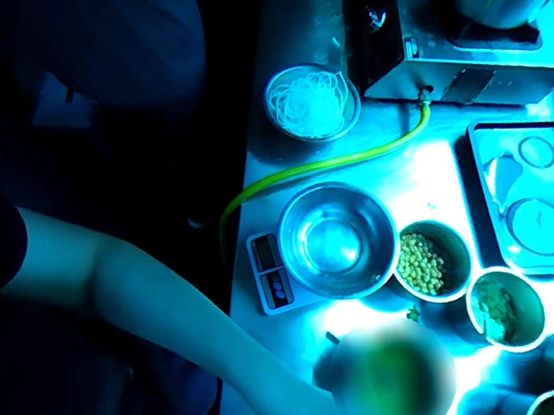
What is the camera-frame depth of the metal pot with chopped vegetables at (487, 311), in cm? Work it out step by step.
Edge pixels: (421, 318), (546, 317)
Real size parallel to the image plane ≈ 20.5 cm
Apparent size = √((546 - 421)² + (318 - 317)²) = 125 px
Focal length ≈ 360 px
Distance from the camera = focal length · real size / apparent size = 360 · 20.5 / 125 = 59.0 cm
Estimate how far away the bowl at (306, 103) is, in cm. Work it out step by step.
Edge pixels: (264, 103), (360, 103)
Real size parallel to the image plane ≈ 20.2 cm
Apparent size = 360 - 264 = 96 px
Distance from the camera = focal length · real size / apparent size = 360 · 20.2 / 96 = 75.8 cm
